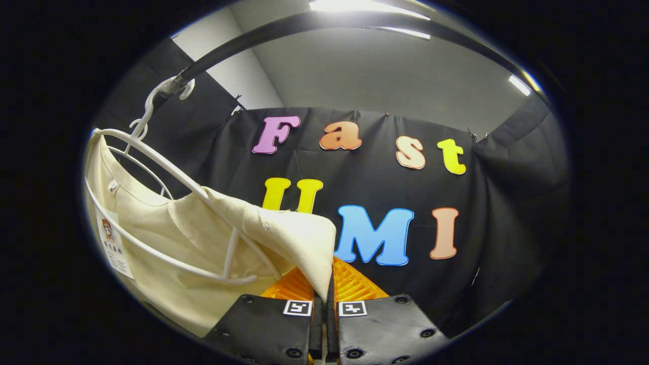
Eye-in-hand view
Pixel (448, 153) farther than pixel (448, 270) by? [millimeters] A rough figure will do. 229 mm
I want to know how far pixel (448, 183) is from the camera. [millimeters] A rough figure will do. 679 mm
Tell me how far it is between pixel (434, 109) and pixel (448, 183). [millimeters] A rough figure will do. 1741 mm
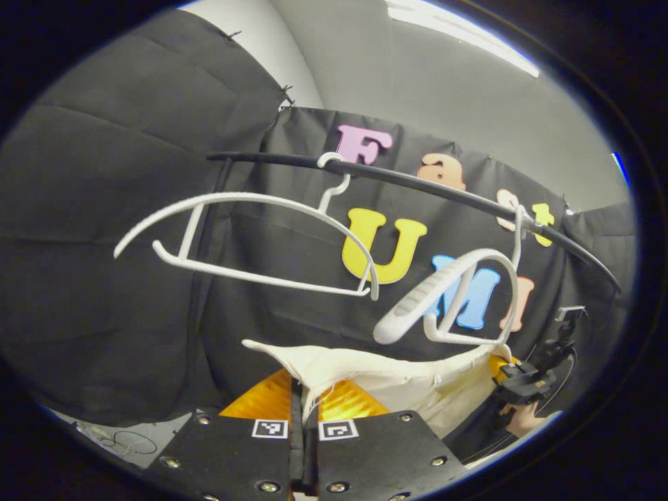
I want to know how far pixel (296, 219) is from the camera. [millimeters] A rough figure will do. 968 mm
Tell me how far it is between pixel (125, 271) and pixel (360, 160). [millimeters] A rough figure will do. 1169 mm
